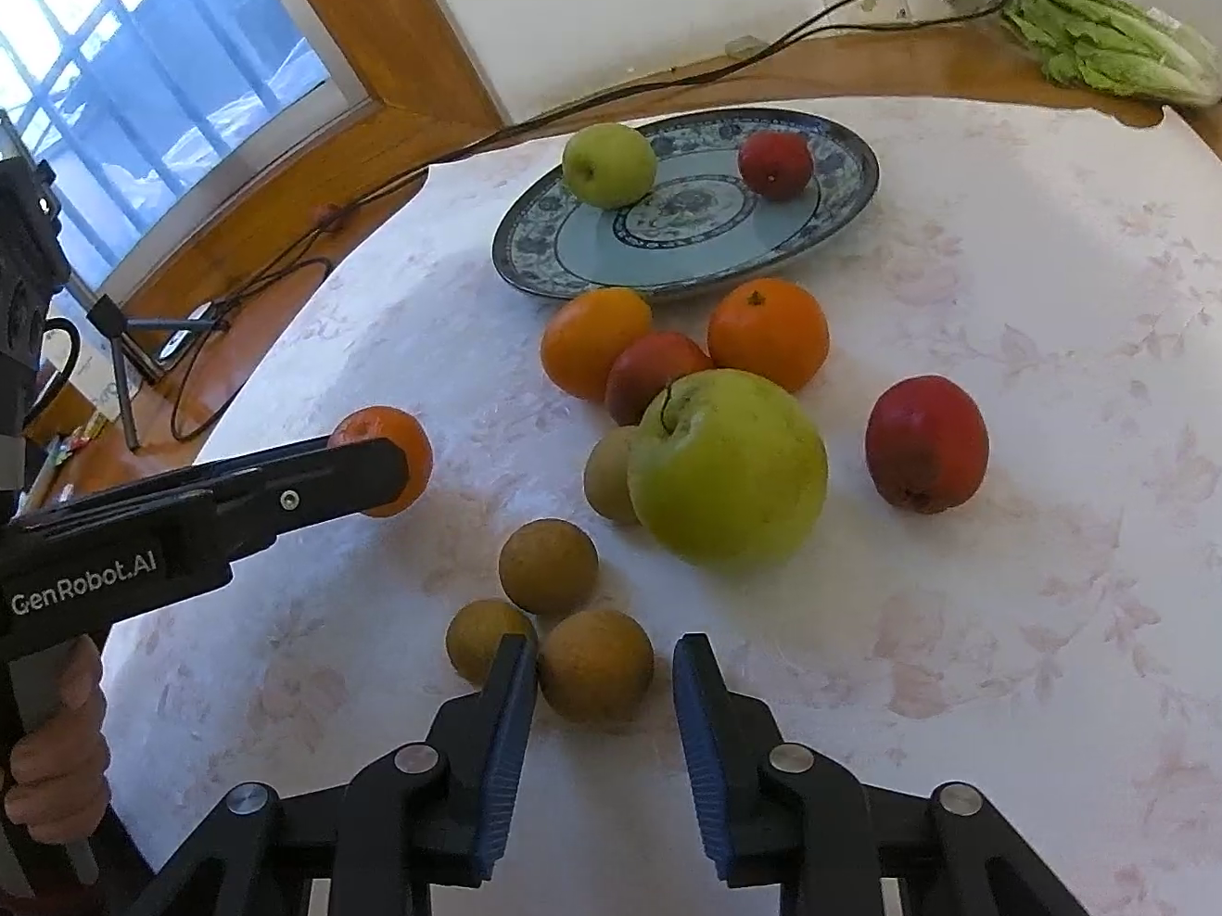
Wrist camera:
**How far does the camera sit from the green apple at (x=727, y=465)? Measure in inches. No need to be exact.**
It's roughly 4 in from the lens.

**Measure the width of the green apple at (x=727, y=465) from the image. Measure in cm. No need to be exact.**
Approximately 4 cm.

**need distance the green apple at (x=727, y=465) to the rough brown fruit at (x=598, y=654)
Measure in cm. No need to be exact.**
roughly 5 cm

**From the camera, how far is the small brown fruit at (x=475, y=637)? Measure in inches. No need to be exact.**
That's 5 in.

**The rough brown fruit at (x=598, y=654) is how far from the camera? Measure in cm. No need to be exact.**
The camera is 12 cm from the rough brown fruit at (x=598, y=654).

